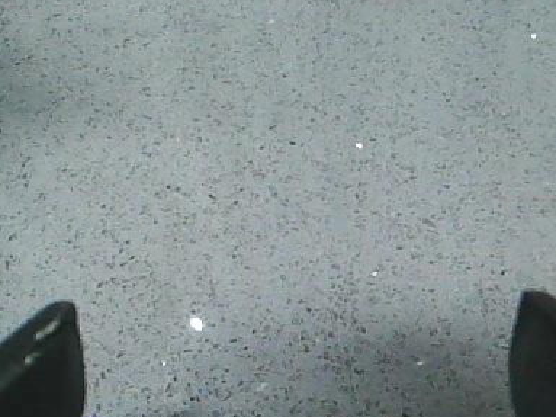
Q: Depth reading at the spot at pixel (150, 403) (mm)?
A: I'd estimate 312 millimetres.
Q: How far does the spot at pixel (455, 164) sit from the spot at pixel (530, 336) (mm)?
A: Close to 256 millimetres.
Q: please estimate depth for the spot at pixel (304, 268)
Measure in mm.
A: That's 335 millimetres.
Q: When you look at this photo, can you tell me which of the two, the spot at pixel (530, 336) or the spot at pixel (270, 90), is positioned farther away from the camera that took it?
A: The spot at pixel (270, 90) sits farther back.
Q: Give the depth of the spot at pixel (370, 260) relative to the camera. Measure in mm.
A: Estimated at 335 millimetres.
Q: Can you estimate how far the spot at pixel (150, 403) is from the spot at pixel (304, 268) (mm)?
A: roughly 88 millimetres
Q: depth from camera for the spot at pixel (439, 125)
Measure in mm.
A: 366 millimetres.
